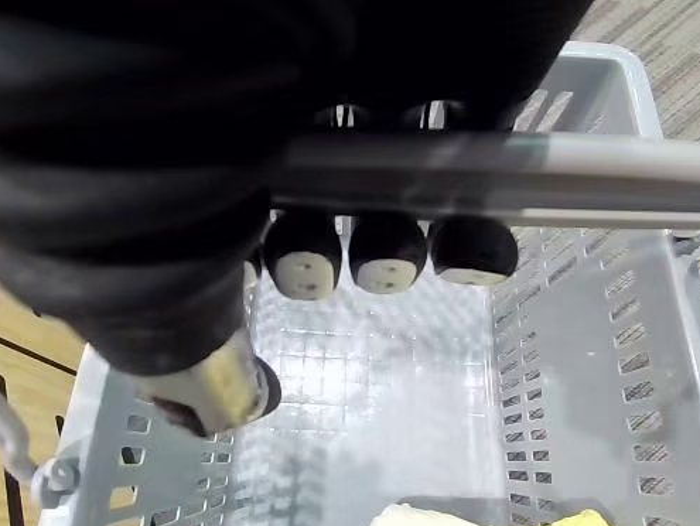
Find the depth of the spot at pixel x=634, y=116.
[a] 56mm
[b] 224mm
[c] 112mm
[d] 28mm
b
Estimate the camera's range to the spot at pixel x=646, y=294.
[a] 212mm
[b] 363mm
a
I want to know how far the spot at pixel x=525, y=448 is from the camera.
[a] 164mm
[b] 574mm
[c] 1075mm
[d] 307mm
d
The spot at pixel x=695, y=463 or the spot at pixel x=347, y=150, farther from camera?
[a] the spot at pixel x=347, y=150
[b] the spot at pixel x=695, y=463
b
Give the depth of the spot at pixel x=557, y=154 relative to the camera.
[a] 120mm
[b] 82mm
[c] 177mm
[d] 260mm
b
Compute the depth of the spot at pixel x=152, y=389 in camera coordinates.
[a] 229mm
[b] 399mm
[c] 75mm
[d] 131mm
c
